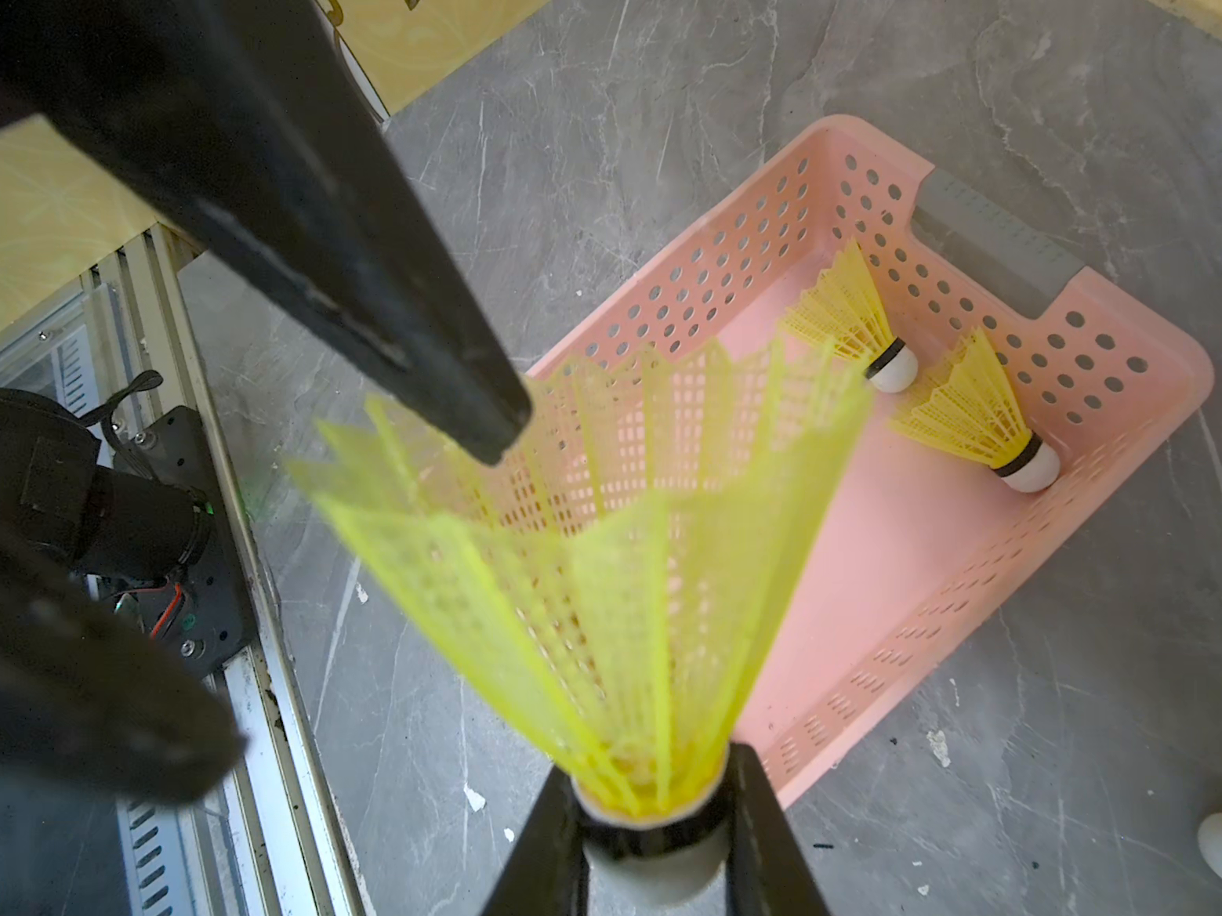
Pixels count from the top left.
Input: relative to the pink perforated plastic storage box at pixel column 931, row 543, is the grey handle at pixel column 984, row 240 down or up in the photo
a: up
b: down
Output: a: up
Input: Considering only the vertical axis of the image, is the pink perforated plastic storage box at pixel column 931, row 543 down or up from the shuttlecock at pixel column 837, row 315?
a: up
b: down
Output: b: down
